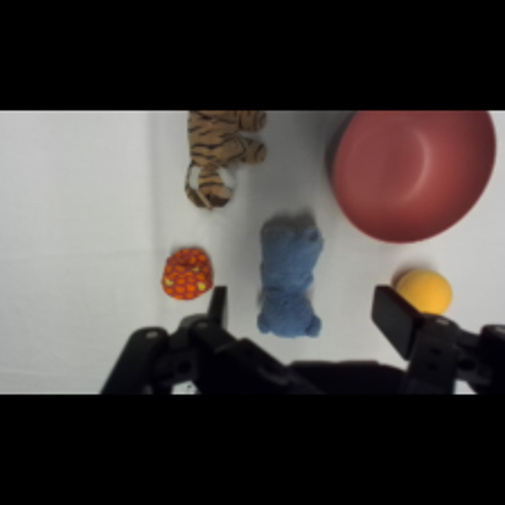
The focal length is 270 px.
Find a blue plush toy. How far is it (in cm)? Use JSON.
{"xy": [291, 253], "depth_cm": 33.6}
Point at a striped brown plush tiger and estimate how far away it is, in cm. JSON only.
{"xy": [217, 143], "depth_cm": 29.2}
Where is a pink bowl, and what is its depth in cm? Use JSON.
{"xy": [400, 176], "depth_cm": 35.3}
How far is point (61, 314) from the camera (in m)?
0.43
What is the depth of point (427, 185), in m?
0.35
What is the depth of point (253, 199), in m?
0.37
